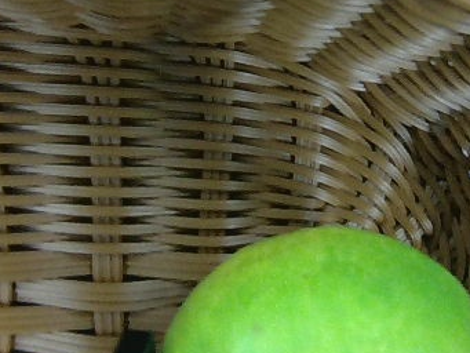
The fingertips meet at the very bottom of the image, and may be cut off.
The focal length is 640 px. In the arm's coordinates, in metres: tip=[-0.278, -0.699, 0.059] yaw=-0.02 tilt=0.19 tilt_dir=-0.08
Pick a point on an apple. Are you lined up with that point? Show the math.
Apple: at (328, 339)
Spot straight below the gripper: (325, 350)
Offset right in the picture ~ -0.005 m
Offset up in the picture ~ 0.013 m
Picture right, in the arm's axes = (cos(yaw), sin(yaw)) = (cos(-0.02), sin(-0.02)) = (1.000, -0.020)
Picture up, in the arm's axes = (-sin(yaw), cos(yaw)) = (0.020, 1.000)
Move = offset right * picture right + offset up * picture up = -0.005 * (1.000, -0.020) + 0.013 * (0.020, 1.000) = (-0.005, 0.013) m
New position = tip + move = (-0.278, -0.699) + (-0.005, 0.013) = (-0.283, -0.686) m
Distance to move = sqrt((-0.005)**2 + 0.013**2) = 0.014 m
Lined up (within 0.02 m)? 0.014 < 0.02, so yes
